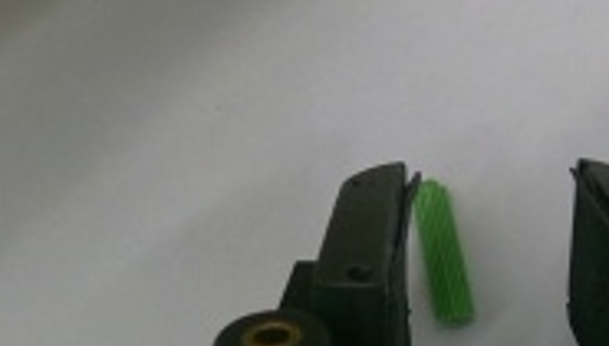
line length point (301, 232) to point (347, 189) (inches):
1.5
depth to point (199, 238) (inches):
5.3
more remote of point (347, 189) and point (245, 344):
point (347, 189)
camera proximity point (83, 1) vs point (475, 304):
point (475, 304)
